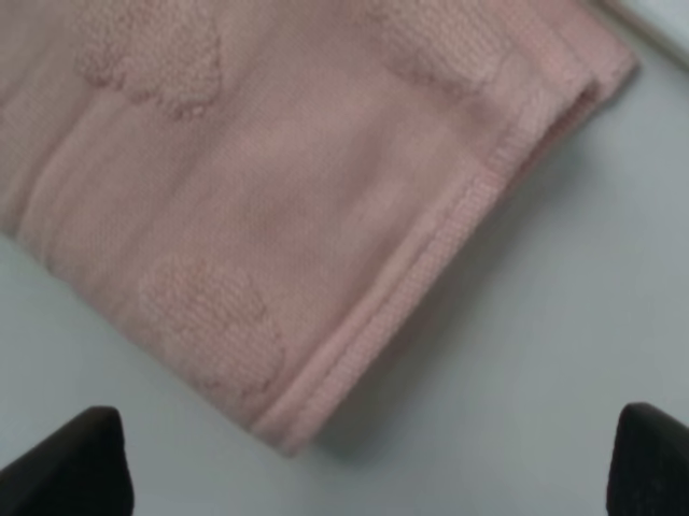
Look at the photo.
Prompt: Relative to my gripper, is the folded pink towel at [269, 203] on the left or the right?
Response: left

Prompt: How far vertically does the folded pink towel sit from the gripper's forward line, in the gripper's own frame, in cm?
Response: up 2.8 cm

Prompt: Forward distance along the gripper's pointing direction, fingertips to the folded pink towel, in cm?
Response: 4.5 cm

